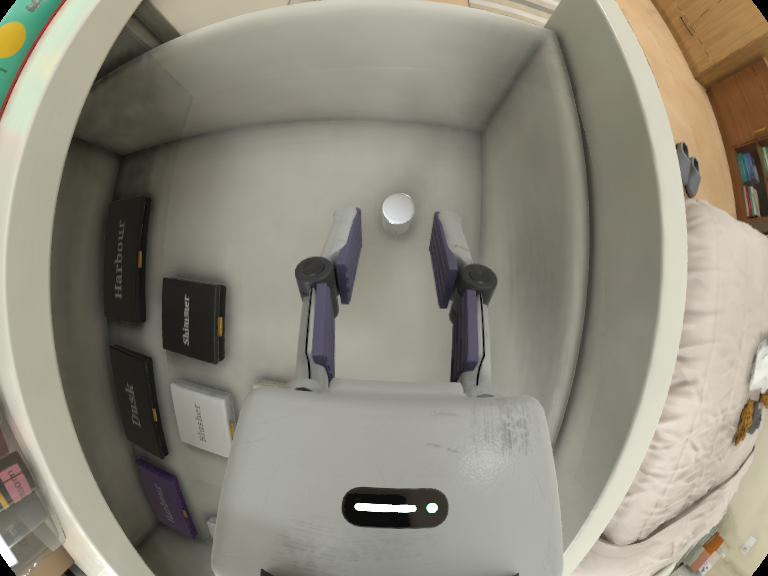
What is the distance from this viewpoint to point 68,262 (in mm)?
159

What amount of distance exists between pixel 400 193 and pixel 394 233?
43mm

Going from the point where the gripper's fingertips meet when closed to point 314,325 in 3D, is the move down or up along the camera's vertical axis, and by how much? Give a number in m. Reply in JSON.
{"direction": "down", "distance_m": 0.032}

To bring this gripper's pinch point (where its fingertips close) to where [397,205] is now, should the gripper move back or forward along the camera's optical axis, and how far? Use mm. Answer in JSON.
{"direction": "forward", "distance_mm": 30}

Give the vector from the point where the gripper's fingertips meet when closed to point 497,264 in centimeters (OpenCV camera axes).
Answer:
(6.7, 0.6, 3.7)

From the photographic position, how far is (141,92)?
11.7 centimetres

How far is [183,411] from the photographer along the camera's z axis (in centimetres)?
20.5

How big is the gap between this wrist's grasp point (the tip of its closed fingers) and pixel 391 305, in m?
0.09

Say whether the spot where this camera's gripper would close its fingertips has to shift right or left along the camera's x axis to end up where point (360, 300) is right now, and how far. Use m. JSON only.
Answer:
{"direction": "left", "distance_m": 0.024}

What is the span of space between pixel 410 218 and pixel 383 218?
0.02m

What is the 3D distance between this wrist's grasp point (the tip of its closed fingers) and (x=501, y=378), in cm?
9.7

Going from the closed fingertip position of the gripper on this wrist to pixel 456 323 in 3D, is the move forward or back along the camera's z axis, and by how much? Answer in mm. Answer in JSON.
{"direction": "back", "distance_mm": 30}

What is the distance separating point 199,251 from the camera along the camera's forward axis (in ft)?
0.70

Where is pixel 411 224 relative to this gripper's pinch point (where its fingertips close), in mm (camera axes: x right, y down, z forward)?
(15, -28, 75)

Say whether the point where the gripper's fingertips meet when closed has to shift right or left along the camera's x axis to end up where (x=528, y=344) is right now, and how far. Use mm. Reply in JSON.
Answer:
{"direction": "right", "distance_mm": 64}

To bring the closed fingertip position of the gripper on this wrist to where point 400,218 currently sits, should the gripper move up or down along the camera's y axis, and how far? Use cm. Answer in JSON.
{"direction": "up", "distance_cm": 2.1}

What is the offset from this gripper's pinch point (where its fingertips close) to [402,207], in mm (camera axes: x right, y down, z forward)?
(5, -28, 30)

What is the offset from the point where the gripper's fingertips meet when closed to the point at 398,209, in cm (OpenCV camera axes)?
(0.3, -2.7, 3.1)

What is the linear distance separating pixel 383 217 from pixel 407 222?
1.5 cm

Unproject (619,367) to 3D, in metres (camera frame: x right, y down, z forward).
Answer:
(0.079, 0.027, 0.069)
